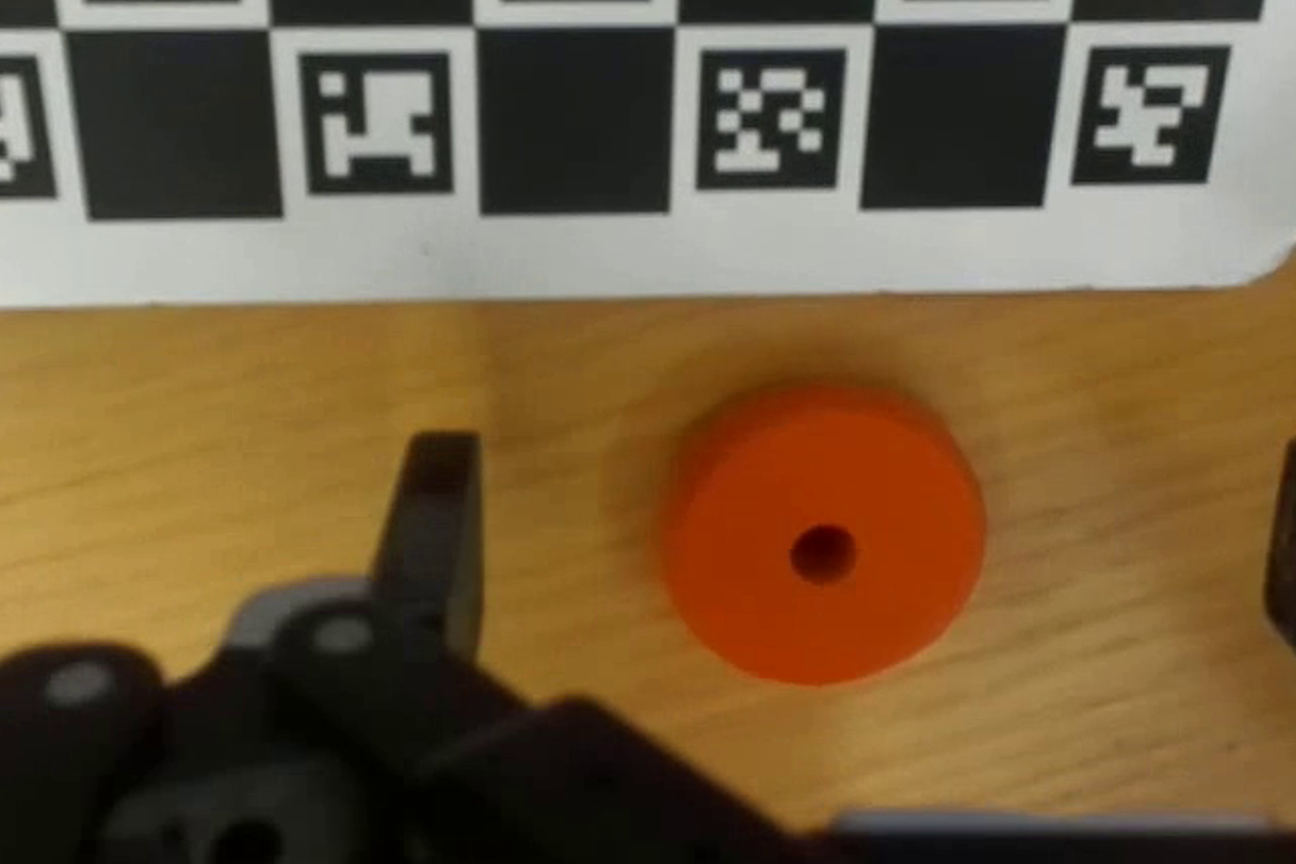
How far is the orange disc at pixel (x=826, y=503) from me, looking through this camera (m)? 0.165
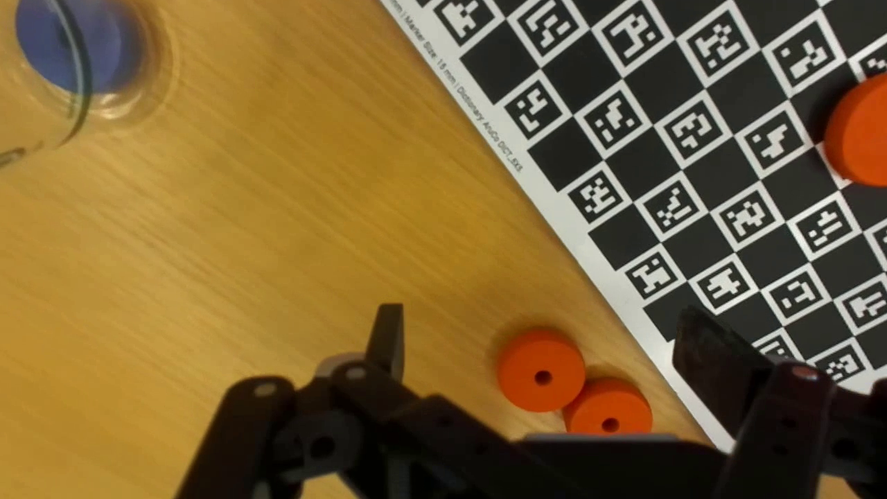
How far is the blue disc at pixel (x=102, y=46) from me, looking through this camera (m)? 0.170
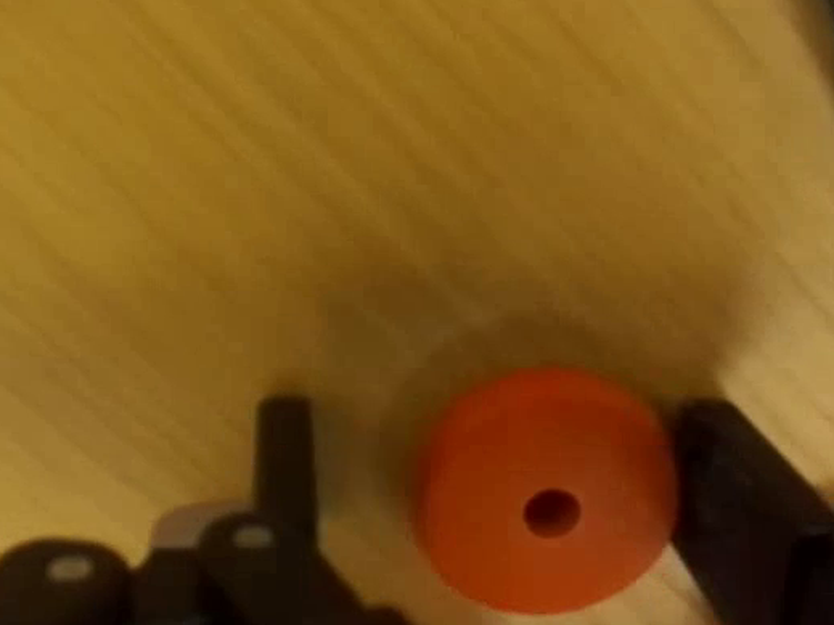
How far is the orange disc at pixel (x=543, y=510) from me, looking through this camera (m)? 0.165
